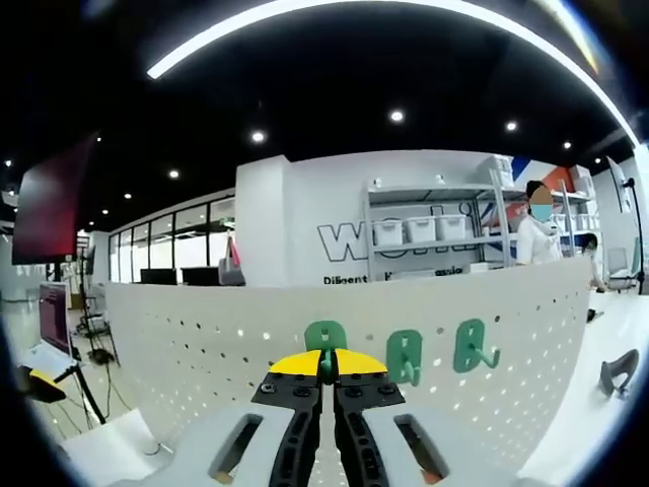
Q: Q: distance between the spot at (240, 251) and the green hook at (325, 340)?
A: Approximately 2648 mm
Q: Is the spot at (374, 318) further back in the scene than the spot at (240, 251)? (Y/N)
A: N
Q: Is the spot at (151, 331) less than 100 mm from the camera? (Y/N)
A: N
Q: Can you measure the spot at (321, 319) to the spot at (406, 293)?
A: Approximately 61 mm
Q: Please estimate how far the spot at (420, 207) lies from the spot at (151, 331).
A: Approximately 2733 mm
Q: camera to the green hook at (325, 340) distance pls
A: Approximately 126 mm
